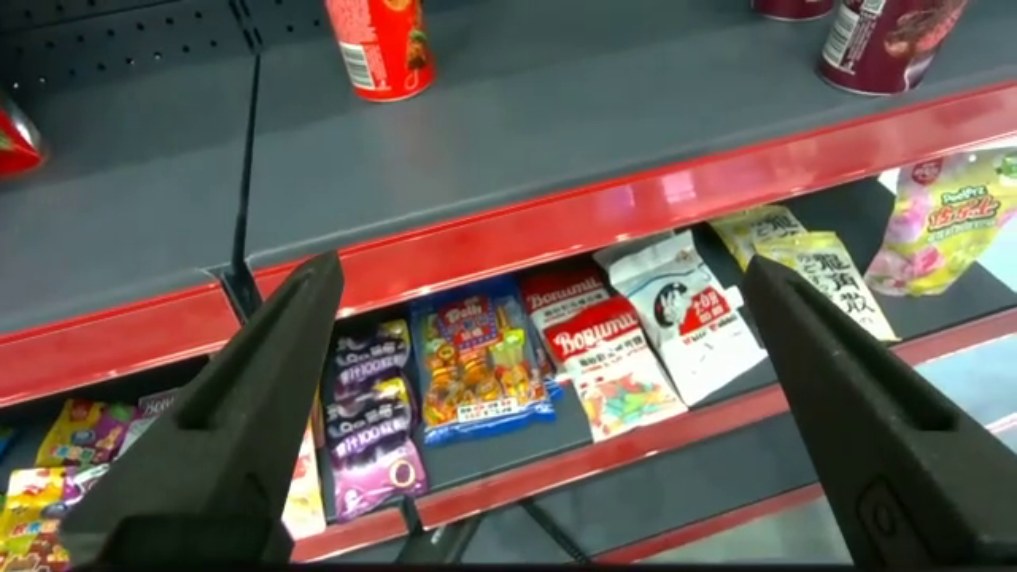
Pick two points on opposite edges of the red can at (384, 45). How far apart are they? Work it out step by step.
Real size ~ 6.3 cm
Edges: (342, 54), (426, 37)
Size in the image = sqrt((426 - 342)**2 + (54 - 37)**2) = 86 px
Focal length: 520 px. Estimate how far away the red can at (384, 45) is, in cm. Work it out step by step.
Depth = focal length * real size / size in the image = 520 * 6.3 / 86 = 38.1 cm
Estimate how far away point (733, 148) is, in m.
0.32
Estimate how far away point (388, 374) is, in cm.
70.5
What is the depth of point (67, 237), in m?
0.34
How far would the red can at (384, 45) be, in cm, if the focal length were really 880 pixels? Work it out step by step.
Depth = focal length * real size / size in the image = 880 * 6.3 / 86 = 64.5 cm
